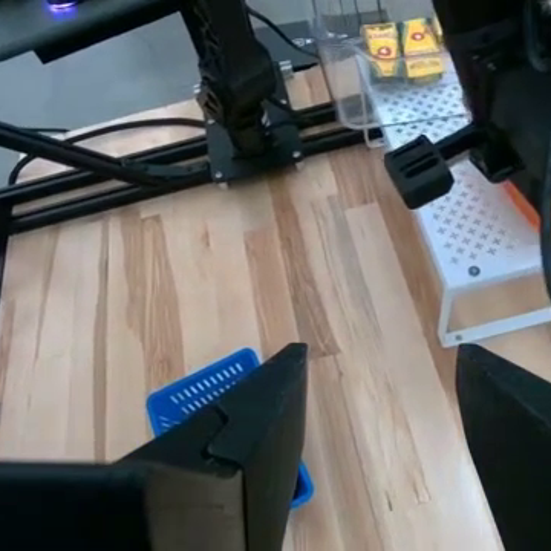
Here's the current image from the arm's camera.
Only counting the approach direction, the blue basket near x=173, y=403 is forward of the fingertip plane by 12.6 in.
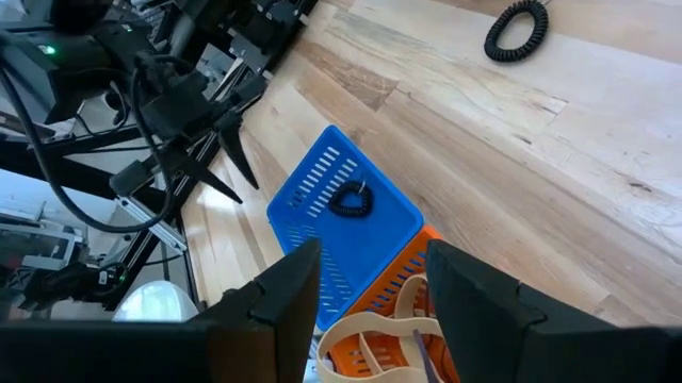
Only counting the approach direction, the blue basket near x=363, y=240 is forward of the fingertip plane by 7.7 in.
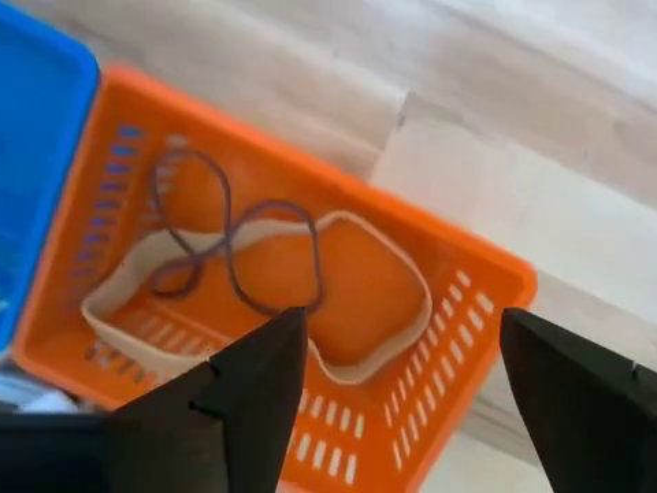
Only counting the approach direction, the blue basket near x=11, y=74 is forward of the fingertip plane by 4.3 in.
